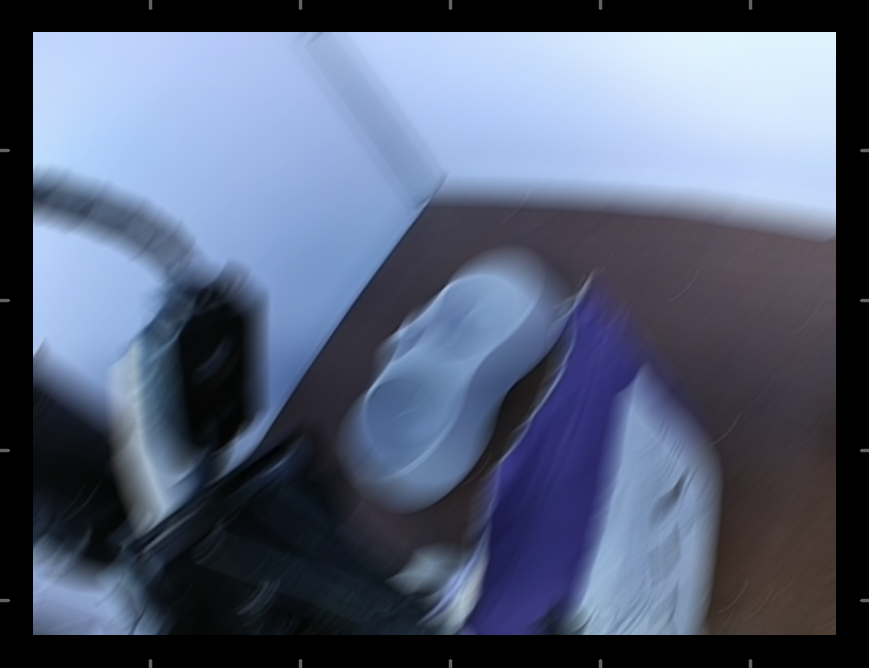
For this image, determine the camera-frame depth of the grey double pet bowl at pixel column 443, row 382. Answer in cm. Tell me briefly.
Its depth is about 53.4 centimetres.
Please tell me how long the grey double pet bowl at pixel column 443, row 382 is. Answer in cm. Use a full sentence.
I'd put the grey double pet bowl at pixel column 443, row 382 at 29.3 centimetres.
